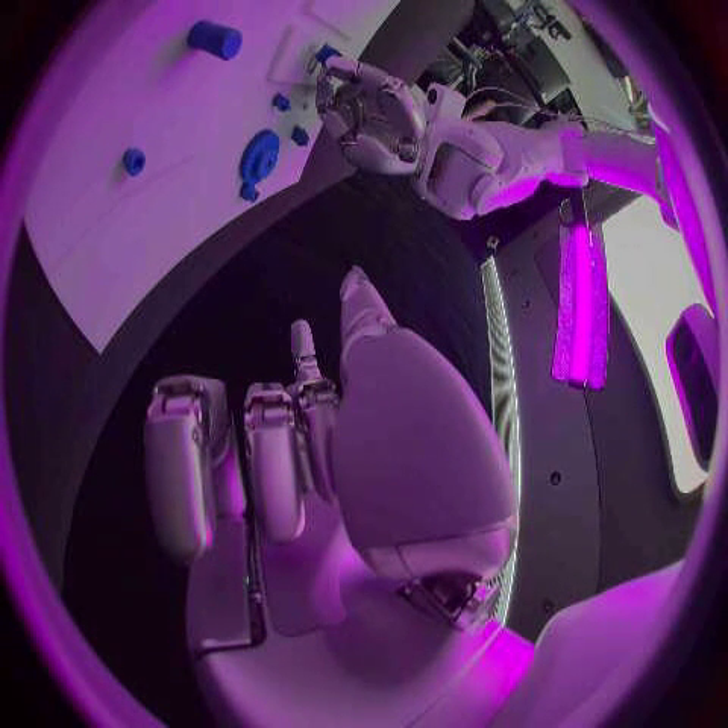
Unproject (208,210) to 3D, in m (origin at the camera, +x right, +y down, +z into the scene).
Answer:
(-0.174, -0.142, 0.174)

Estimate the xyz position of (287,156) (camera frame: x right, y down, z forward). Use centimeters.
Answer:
(-11.0, -25.5, 24.4)

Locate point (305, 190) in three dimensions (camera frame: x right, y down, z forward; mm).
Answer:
(-126, -330, 414)

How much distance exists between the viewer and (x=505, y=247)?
88.21 inches

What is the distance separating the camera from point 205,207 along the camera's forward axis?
166 millimetres

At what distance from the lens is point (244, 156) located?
165mm

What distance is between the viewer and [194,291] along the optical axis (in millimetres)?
255

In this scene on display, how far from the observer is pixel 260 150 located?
17.1 centimetres

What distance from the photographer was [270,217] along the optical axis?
0.36 m

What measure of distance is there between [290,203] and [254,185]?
212 mm

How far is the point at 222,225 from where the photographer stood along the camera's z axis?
21.7cm

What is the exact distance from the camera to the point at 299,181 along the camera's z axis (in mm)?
356

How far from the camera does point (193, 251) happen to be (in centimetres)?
20.0

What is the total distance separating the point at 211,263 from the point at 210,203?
4.37 inches
